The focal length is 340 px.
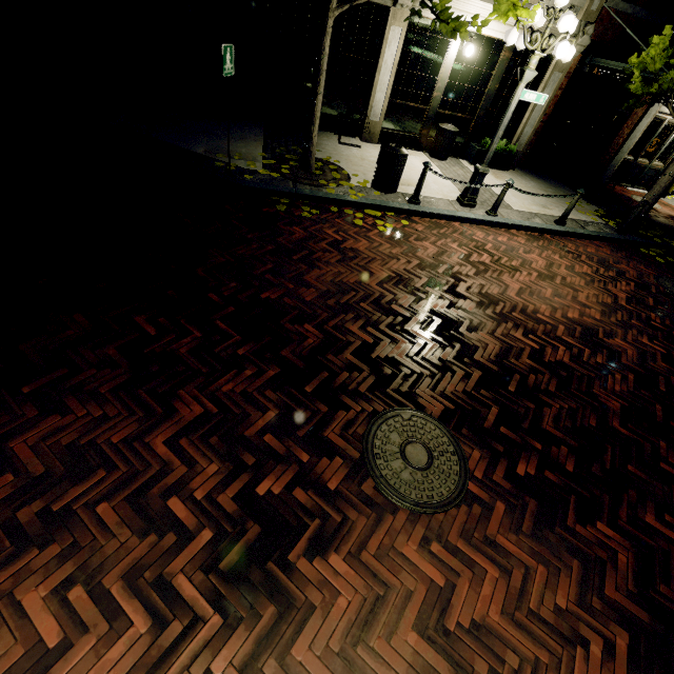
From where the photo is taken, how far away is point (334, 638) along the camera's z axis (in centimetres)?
218

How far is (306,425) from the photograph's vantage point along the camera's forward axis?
323 cm

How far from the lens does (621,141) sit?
11828 millimetres

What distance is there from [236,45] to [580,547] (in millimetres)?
11857

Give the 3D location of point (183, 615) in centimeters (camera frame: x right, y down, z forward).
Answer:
(-96, 175, 212)

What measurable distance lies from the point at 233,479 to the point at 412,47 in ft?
36.6

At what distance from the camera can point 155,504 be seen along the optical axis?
252cm

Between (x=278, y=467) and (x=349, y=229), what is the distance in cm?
470

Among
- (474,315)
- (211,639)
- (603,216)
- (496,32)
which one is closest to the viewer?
(211,639)

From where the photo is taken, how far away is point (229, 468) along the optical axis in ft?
9.22

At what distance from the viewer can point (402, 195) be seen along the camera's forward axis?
304 inches

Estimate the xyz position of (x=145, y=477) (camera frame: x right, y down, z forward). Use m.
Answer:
(-1.49, 1.10, 2.63)

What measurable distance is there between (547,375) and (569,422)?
2.37ft

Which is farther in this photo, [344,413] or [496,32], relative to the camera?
[496,32]

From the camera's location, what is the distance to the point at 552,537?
116 inches

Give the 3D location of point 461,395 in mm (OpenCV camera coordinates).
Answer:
(1448, 678, 3910)

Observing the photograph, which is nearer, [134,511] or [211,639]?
[211,639]

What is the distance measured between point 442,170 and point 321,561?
33.9 ft

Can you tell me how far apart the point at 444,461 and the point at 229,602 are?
2100 mm

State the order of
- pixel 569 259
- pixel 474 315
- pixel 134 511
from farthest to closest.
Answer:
pixel 569 259, pixel 474 315, pixel 134 511

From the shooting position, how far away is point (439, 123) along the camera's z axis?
10.1 m

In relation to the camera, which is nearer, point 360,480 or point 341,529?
point 341,529

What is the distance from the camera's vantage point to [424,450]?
3.29 m
